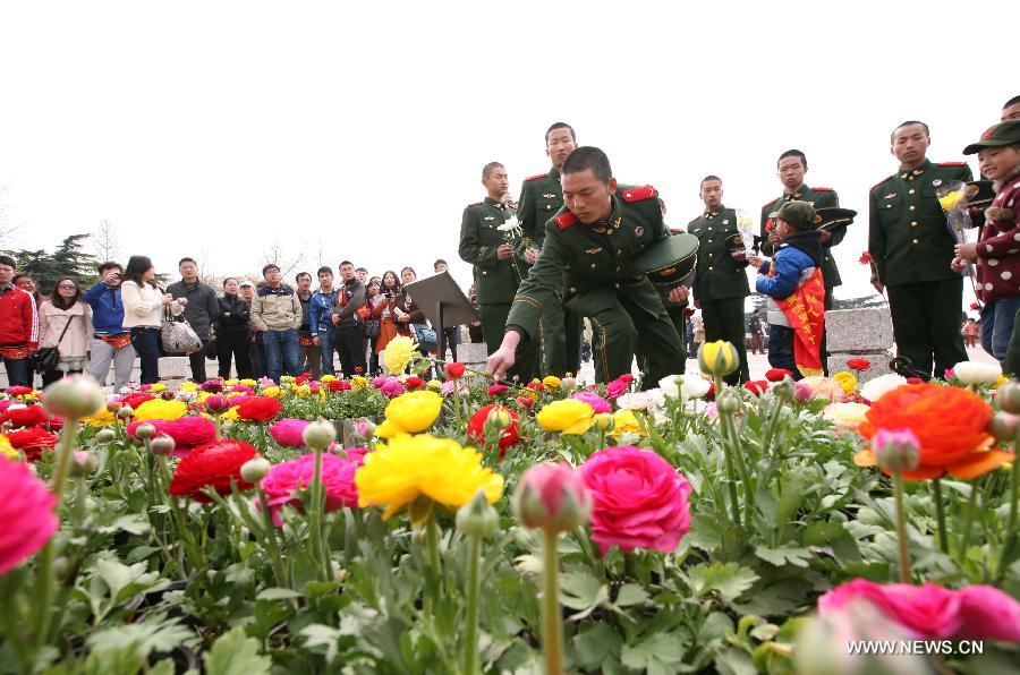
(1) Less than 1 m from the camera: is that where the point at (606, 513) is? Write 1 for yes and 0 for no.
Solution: 1
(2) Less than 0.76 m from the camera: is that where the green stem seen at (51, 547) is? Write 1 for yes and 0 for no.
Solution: 1
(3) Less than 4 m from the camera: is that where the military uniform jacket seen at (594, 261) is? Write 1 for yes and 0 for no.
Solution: 1
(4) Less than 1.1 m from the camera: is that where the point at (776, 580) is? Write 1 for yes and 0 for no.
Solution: 1
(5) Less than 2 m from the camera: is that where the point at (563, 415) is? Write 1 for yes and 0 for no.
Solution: 1
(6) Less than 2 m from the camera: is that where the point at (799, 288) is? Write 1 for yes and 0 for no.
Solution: 0
